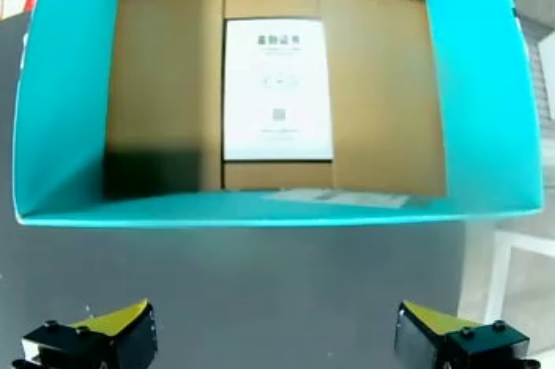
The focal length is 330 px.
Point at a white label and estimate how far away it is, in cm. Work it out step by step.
Pixel: (278, 87)
Edges: (224, 89), (328, 89)
Size in pixels = 328 − 224 = 104 px
Actual size ≈ 11.3 cm
Depth = focal length × actual size / size in pixels = 330 × 11.3 / 104 = 35.9 cm
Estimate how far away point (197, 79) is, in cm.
34.7
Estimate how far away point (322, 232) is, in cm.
35.1
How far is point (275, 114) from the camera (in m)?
0.350
